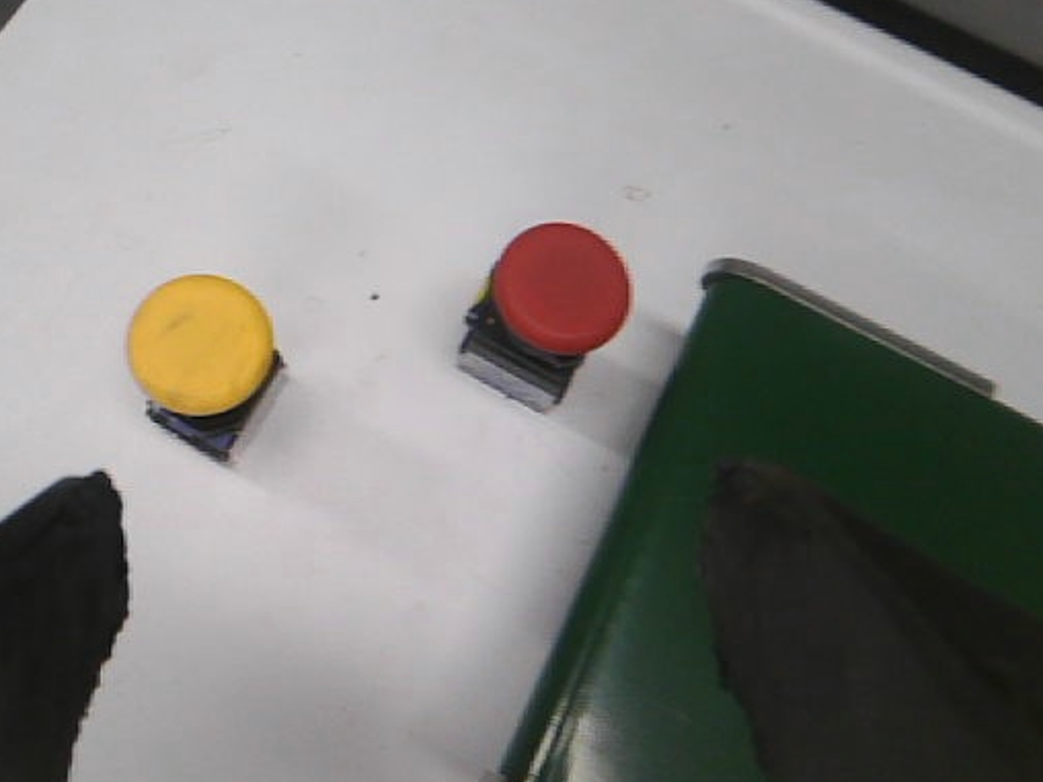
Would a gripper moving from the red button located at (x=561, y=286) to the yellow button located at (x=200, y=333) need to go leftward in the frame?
Yes.
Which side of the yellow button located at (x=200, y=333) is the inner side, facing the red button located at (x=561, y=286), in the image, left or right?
Right.
